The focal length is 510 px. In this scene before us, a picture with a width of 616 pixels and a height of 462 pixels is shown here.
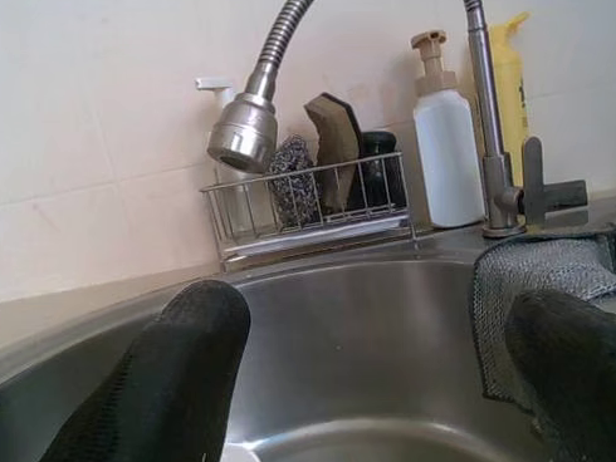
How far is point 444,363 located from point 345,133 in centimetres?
22.5

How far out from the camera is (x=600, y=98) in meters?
0.527

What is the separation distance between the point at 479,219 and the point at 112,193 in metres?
0.400

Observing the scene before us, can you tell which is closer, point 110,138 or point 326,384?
point 326,384

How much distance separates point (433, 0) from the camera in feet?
1.733

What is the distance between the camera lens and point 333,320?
0.478 m

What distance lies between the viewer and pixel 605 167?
0.537m

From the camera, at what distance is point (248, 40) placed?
552mm

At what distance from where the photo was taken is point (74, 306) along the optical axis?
0.527 m

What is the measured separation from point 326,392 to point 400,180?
0.219 m

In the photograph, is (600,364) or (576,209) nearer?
(600,364)

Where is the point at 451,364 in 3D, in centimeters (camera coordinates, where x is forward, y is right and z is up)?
(42.1, 12.2, -11.4)

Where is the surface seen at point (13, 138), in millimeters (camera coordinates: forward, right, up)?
(587, -322, 100)

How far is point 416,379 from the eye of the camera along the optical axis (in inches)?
17.74

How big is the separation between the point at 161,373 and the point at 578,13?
59.3 centimetres

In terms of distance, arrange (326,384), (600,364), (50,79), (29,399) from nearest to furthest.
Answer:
1. (600,364)
2. (29,399)
3. (326,384)
4. (50,79)

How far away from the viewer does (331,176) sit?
0.500 meters

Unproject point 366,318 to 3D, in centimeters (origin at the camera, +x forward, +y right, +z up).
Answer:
(46.9, 5.4, -8.2)

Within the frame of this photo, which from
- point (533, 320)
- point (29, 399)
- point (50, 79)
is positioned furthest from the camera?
point (50, 79)

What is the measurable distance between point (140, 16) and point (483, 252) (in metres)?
0.429

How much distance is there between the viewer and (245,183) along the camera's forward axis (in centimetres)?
52.9

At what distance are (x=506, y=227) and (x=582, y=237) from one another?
6.7cm
